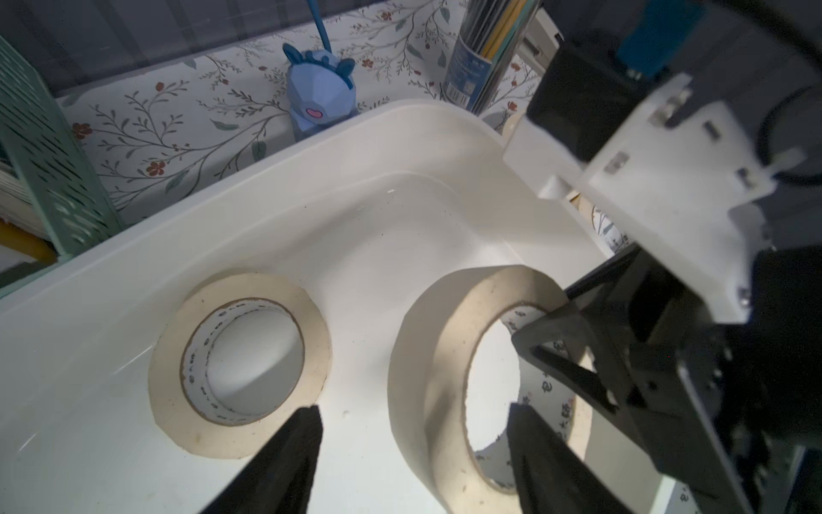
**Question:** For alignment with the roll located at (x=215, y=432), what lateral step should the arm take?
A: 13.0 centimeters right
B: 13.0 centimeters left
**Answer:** B

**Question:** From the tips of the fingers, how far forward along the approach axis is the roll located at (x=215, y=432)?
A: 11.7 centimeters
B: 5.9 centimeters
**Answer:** B

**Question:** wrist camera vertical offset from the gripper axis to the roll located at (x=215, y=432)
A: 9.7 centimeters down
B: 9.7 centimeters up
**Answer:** A

